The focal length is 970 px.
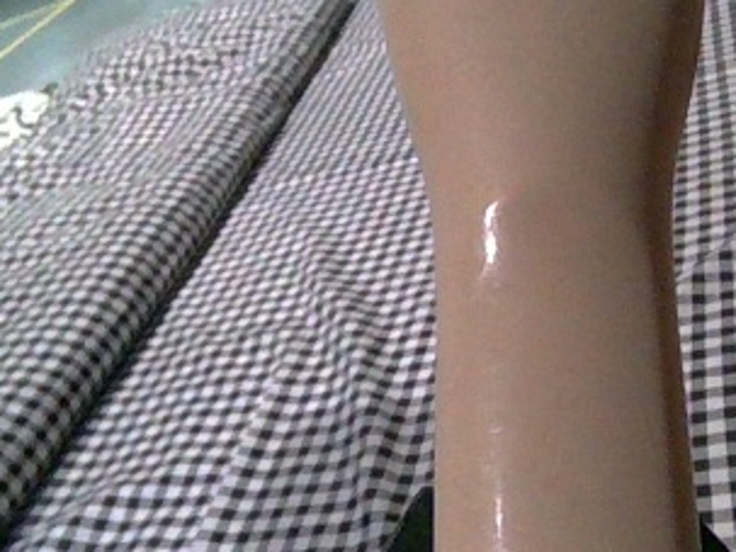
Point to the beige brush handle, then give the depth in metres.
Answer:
(550, 205), 0.087 metres

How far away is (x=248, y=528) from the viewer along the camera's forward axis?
26.79 inches

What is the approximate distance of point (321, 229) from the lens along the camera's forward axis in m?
0.994

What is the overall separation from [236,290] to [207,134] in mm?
287

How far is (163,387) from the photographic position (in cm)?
88.6

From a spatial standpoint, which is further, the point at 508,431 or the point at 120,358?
the point at 120,358

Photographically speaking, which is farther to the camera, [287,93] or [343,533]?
[287,93]

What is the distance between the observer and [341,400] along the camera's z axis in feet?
2.486

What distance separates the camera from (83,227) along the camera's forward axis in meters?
1.118

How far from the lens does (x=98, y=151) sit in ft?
4.289

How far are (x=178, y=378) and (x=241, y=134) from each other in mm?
395

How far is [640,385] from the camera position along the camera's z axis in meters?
0.079

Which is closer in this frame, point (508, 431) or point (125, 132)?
point (508, 431)

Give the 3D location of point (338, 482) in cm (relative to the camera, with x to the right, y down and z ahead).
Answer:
(-1.9, 14.5, 68.1)

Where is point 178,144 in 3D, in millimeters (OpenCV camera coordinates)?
(-227, -158, 1208)

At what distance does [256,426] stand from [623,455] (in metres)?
0.714

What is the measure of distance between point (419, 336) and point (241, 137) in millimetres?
486

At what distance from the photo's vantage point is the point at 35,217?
120.8cm
